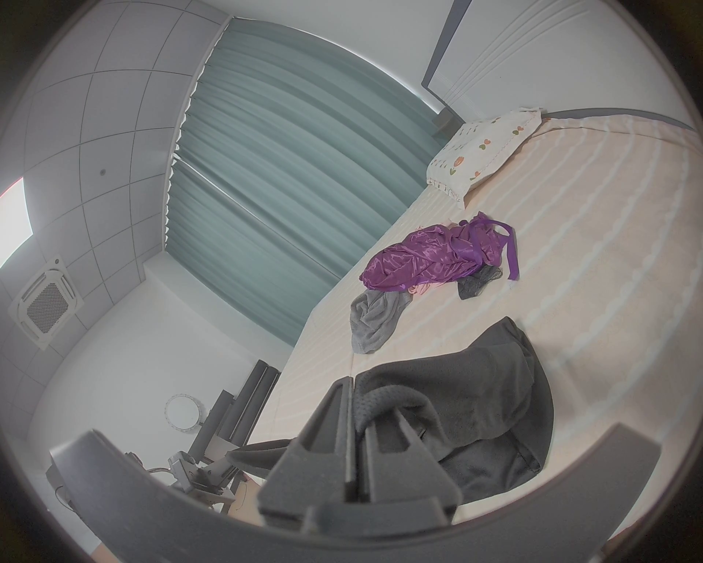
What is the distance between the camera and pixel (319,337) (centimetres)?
105.2cm

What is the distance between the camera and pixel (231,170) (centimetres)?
152.0cm

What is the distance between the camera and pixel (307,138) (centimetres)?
129.7cm

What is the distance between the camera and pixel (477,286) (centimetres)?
32.0cm

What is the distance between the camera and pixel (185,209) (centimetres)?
185.8cm

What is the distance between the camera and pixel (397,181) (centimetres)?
139.0cm

